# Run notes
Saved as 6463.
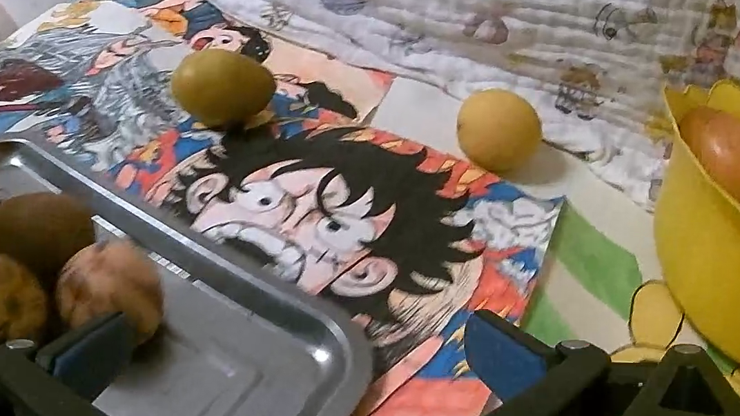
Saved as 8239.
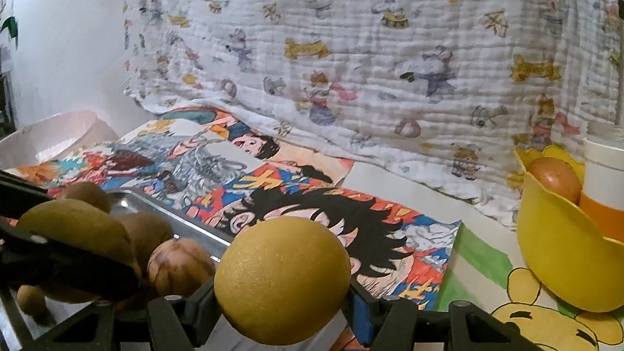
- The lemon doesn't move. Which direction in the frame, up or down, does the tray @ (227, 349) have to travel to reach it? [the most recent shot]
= up
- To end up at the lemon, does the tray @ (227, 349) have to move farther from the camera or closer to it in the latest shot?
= closer
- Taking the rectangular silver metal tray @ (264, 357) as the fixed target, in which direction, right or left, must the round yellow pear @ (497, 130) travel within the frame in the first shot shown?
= left
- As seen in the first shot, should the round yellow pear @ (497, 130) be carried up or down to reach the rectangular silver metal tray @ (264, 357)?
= down
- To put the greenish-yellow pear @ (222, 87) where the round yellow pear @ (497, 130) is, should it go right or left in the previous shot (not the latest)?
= right
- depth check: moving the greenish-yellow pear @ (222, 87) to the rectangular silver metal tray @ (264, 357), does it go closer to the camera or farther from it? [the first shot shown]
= closer
